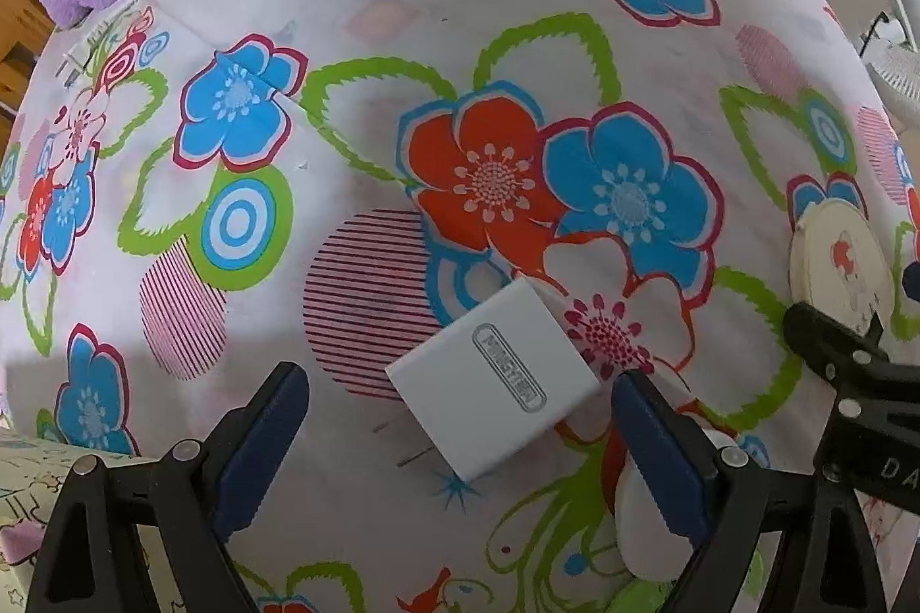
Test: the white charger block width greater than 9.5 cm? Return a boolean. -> False
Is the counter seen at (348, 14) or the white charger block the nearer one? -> white charger block
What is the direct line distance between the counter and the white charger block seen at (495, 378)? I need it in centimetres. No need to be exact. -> 17
